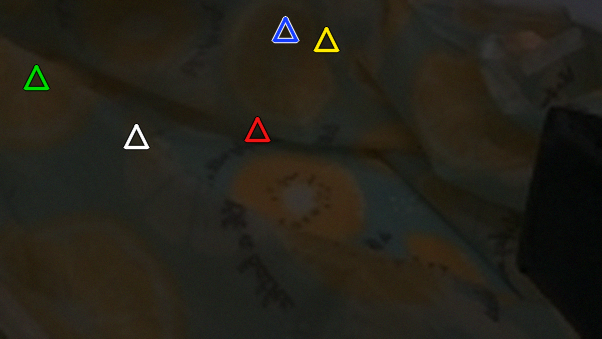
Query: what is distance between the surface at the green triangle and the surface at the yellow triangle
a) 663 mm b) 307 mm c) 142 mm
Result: c) 142 mm
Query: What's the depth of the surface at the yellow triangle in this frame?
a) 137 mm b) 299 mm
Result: b) 299 mm
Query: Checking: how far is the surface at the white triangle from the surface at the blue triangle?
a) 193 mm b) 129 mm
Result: b) 129 mm
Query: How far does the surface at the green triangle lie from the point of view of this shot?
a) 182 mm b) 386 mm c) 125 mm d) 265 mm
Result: a) 182 mm
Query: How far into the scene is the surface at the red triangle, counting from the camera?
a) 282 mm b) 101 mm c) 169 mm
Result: a) 282 mm
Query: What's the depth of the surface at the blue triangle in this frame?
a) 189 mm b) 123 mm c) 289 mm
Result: c) 289 mm
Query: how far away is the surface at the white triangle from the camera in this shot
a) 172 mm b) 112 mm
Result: a) 172 mm
